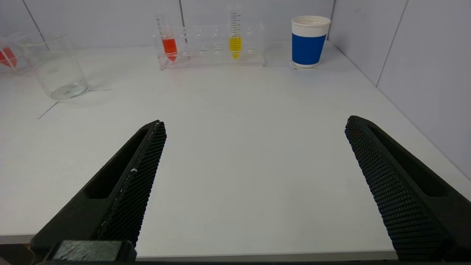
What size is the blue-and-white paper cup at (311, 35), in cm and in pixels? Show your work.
True span ≈ 10.8 cm
Edges: (311, 15), (311, 67)
Span in pixels = 67 - 15 = 52 px
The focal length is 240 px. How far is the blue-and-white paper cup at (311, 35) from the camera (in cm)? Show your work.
Distance = focal length × true span / span in pixels = 240 × 10.8 / 52 = 49.8 cm
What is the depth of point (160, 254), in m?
0.213
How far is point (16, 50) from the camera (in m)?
0.557
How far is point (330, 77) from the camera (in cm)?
48.0
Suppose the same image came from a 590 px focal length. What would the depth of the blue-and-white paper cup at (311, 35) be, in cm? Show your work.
Distance = focal length × true span / span in pixels = 590 × 10.8 / 52 = 122.5 cm
